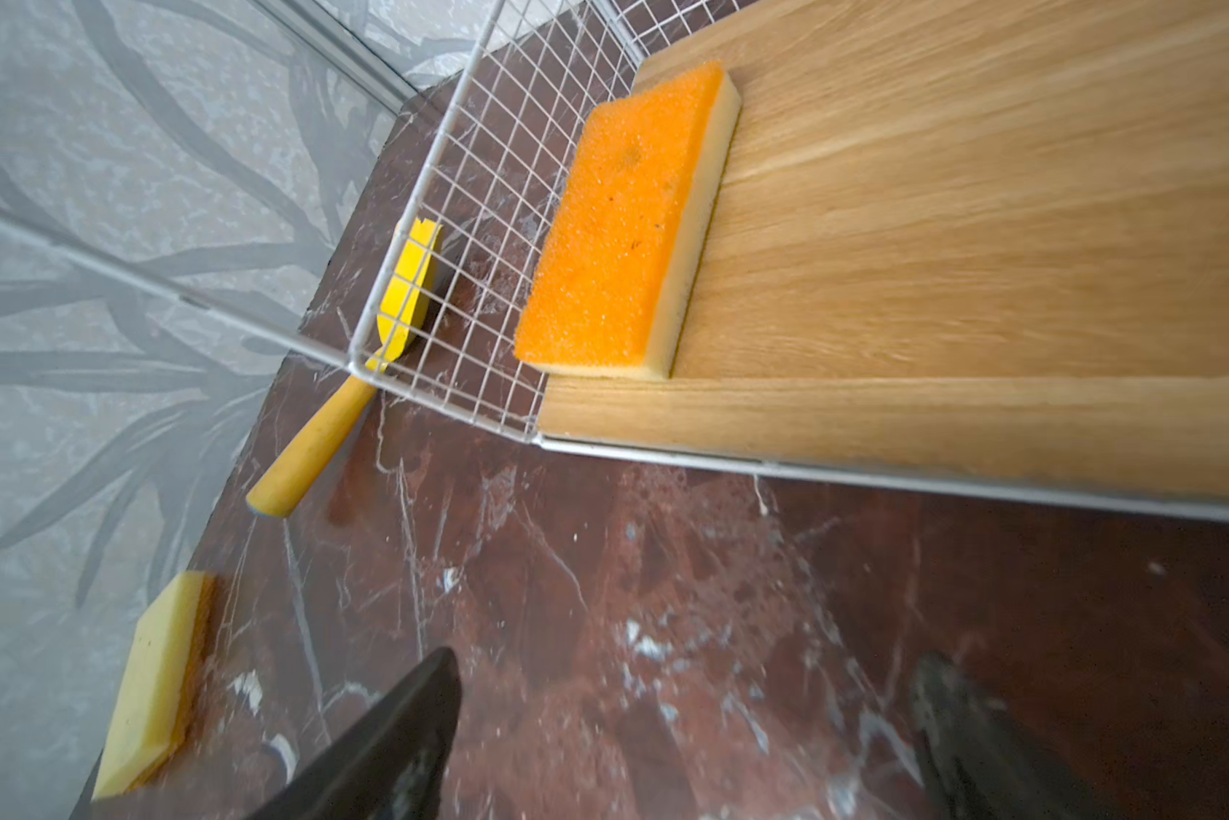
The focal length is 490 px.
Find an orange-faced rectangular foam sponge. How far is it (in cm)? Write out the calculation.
Location: (617, 270)
Edges: (587, 374), (664, 83)
Size in pixels = √((664 − 587)² + (374 − 83)²) = 301 px
Real size ≈ 11.6 cm
Distance = focal length × real size ÷ size in pixels = 490 × 11.6 ÷ 301 = 18.9 cm
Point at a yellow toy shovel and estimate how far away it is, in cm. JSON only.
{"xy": [311, 449], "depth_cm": 30.9}
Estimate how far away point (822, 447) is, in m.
0.135
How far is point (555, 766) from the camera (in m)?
0.164
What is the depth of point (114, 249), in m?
0.423
